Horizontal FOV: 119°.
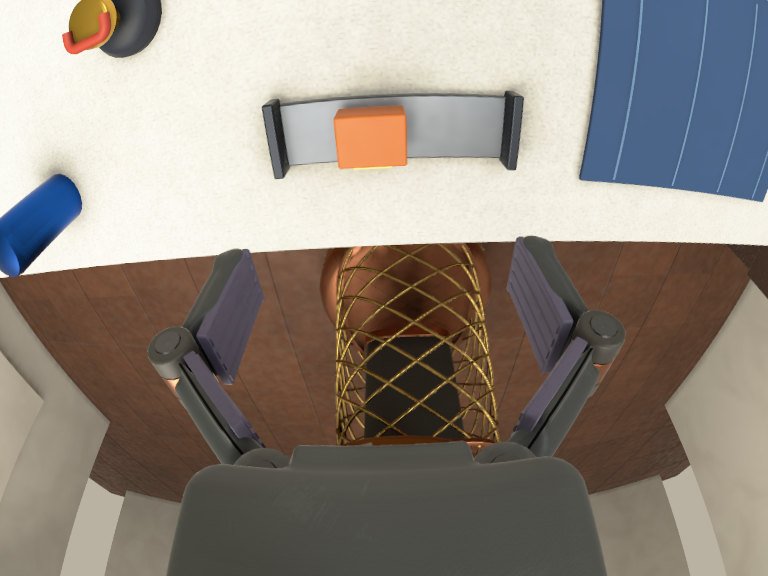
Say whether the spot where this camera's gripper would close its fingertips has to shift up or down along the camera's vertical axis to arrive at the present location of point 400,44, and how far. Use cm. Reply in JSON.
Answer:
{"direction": "up", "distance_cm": 19.5}

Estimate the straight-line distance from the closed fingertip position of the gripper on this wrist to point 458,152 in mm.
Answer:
227

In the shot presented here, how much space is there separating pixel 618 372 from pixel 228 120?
2205 millimetres

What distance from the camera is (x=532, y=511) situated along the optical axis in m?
0.045

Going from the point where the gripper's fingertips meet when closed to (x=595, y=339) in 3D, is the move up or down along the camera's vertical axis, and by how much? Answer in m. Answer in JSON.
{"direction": "down", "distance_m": 0.022}

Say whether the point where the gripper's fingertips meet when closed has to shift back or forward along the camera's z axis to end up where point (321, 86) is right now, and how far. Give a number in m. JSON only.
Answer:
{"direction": "forward", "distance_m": 0.149}

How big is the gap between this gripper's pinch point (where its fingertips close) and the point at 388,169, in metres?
0.227

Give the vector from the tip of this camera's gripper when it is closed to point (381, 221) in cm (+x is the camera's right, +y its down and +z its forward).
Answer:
(-0.2, -6.0, 23.9)

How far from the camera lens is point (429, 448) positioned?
0.060 metres

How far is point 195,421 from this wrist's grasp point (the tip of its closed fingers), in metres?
0.083

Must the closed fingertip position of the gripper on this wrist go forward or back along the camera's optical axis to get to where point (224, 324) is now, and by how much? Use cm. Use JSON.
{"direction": "back", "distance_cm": 2.8}

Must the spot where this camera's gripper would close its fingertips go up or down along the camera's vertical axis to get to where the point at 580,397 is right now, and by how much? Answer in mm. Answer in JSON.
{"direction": "down", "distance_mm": 36}

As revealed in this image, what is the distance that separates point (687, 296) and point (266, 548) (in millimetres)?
2073

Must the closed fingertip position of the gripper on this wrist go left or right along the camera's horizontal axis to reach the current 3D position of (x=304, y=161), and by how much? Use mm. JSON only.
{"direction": "left", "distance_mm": 73}

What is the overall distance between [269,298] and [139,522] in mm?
4319

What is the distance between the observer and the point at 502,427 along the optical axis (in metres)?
2.105

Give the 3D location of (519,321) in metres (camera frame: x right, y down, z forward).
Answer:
(0.575, 0.142, 1.498)

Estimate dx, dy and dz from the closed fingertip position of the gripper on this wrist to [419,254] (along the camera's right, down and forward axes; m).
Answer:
(0.100, -0.086, 0.897)

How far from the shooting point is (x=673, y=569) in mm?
2444

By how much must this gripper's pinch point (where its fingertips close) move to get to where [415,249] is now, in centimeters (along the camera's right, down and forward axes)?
(8.0, -9.0, 79.9)
